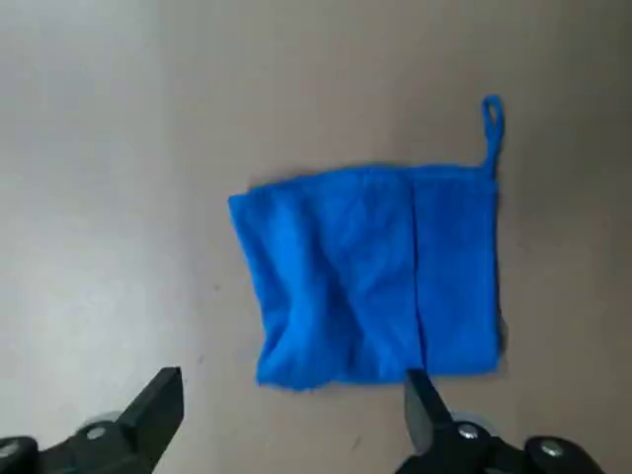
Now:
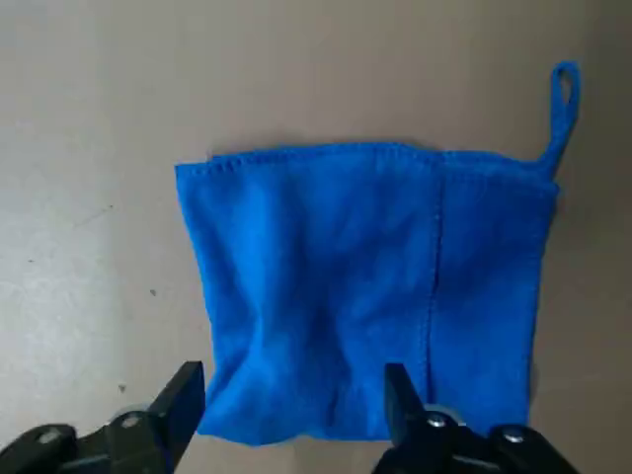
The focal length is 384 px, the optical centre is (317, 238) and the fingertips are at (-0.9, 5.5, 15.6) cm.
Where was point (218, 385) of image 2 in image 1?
[268, 349]
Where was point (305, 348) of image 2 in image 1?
[328, 317]
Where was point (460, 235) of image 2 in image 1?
[430, 227]
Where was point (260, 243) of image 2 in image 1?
[290, 245]
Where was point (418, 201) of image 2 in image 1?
[396, 206]
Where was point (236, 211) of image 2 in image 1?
[271, 225]
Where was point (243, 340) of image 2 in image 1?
[283, 315]
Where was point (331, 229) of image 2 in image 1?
[338, 231]
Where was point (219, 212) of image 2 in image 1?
[261, 227]
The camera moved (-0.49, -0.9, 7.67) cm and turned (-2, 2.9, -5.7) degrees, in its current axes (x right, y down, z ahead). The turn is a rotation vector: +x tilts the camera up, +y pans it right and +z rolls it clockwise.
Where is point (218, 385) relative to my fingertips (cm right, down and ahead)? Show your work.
In image 1: (268, 349)
Lens distortion: small
With the camera's turn undone = (268, 349) rotated by (2, -2.9, 5.7) degrees = (239, 329)
Disparity in y = 329 − 385 = -56 px
Pixels from centre = 329 − 238 = 91 px
Depth = (focal length × move down − pixels from centre × move ahead) ÷ disparity = (384 × (-0.9) − 91 × 7.67) ÷ (-56) = (-345.6 − 697.97) ÷ (-56) = -1043.57 ÷ (-56) = 18.6 cm
Right of the camera = (x − centre x) × depth ÷ focal length = (218 − 317) × 18.6 ÷ 384 = -4.8 cm
Down from the camera = (y − centre y) × depth ÷ focal length = (385 − 238) × 18.6 ÷ 384 = 7.1 cm
From the fingertips = (right, down, depth) − fingertips = (-4.8, 7.1, 18.6) − (-0.9, 5.5, 15.6) = (-3.9, 1.6, 3.0) cm
Between the fingers? no
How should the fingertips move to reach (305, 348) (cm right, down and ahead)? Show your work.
In image 1: (328, 317)
Lens distortion: small
With the camera's turn undone = (328, 317) rotated by (2, -2.9, 5.7) degrees = (301, 303)
Disparity in y = 303 − 348 = -45 px
Pixels from centre = 303 − 238 = 65 px
Depth = (focal length × move down − pixels from centre × move ahead) ÷ disparity = (384 × (-0.9) − 65 × 7.67) ÷ (-45) = (-345.6 − 498.55) ÷ (-45) = -844.15 ÷ (-45) = 18.8 cm
Right of the camera = (x − centre x) × depth ÷ focal length = (305 − 317) × 18.8 ÷ 384 = -0.6 cm
Down from the camera = (y − centre y) × depth ÷ focal length = (348 − 238) × 18.8 ÷ 384 = 5.4 cm
From the fingertips = (right, down, depth) − fingertips = (-0.6, 5.4, 18.8) − (-0.9, 5.5, 15.6) = (0.3, -0.1, 3.2) cm
Between the fingers? no
